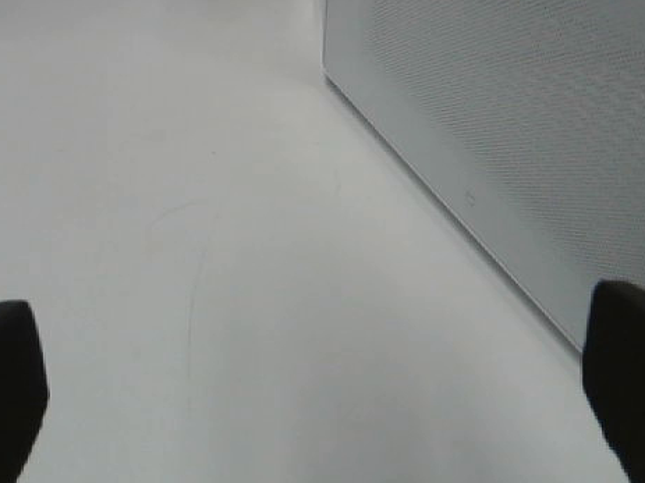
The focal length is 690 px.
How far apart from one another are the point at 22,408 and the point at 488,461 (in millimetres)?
300

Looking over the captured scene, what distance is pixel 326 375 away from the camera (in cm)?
39.5

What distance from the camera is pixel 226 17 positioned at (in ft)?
1.958

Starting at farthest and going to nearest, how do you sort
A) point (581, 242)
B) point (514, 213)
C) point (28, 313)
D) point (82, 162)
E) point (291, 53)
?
point (291, 53), point (82, 162), point (514, 213), point (581, 242), point (28, 313)

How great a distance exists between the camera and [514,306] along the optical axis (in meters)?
0.426

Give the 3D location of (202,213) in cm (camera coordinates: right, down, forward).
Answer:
(-8.1, -1.9, 46.2)

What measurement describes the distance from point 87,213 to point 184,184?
6.7cm

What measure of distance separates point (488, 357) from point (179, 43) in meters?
0.361

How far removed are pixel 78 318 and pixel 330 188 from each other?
18.3 centimetres

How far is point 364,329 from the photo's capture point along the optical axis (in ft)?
1.354

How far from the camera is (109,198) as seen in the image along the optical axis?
0.468 m

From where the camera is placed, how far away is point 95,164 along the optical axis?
1.596ft

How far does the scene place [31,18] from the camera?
0.589 metres

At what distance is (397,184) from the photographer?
48.3cm

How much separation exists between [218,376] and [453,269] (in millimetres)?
160

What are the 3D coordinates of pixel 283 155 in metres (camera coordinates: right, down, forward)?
(-0.028, -0.063, 0.497)

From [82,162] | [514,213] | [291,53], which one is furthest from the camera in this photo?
[291,53]

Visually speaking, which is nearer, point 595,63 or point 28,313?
point 28,313

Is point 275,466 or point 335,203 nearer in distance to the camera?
point 275,466

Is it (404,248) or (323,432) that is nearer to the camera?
(323,432)

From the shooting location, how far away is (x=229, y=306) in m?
0.419

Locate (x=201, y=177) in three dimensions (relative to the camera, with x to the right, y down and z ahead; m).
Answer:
(-0.086, -0.045, 0.482)

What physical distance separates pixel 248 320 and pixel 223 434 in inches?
2.72
